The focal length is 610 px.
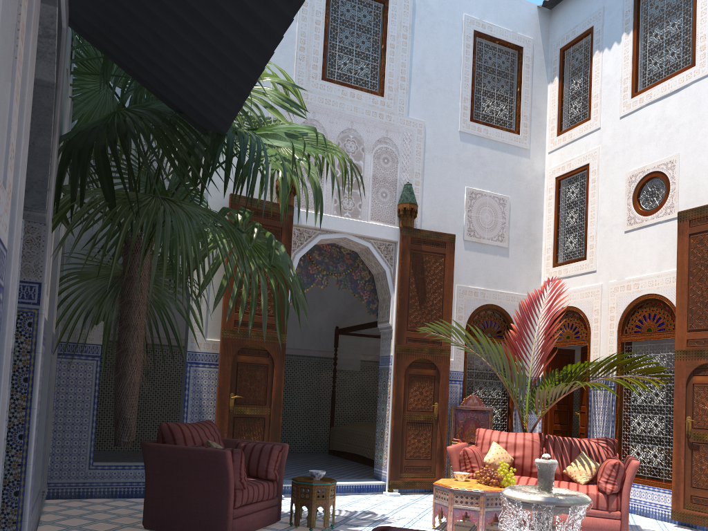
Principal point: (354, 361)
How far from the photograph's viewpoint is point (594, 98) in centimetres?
601

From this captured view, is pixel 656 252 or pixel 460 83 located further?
pixel 460 83

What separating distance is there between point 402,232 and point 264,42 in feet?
12.1

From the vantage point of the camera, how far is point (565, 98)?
654 cm

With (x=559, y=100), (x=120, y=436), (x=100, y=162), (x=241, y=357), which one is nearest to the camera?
(x=100, y=162)

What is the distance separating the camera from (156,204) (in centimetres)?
283

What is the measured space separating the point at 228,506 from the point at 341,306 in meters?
5.34

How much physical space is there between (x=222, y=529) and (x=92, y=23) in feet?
8.63

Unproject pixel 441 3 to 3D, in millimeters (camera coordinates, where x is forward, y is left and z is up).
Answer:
(6116, -883, 3616)

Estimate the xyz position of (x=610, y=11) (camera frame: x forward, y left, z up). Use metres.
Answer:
(5.91, -2.50, 3.42)

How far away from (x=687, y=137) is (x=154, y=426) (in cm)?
638

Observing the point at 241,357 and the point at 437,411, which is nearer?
the point at 241,357

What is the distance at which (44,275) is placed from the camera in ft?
8.26

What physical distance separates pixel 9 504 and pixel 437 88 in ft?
17.7

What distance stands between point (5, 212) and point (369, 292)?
4.78 metres

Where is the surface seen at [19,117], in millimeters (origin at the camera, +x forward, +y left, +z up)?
(1416, 782, 570)

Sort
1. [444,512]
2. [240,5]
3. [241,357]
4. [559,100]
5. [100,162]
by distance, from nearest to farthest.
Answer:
[240,5], [100,162], [444,512], [241,357], [559,100]

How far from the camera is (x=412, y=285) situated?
578 centimetres

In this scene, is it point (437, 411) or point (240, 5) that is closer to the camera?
point (240, 5)

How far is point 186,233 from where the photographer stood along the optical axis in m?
2.78

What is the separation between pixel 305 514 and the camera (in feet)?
14.8

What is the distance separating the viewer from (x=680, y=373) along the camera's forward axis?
4816 millimetres

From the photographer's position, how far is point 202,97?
2.72 metres
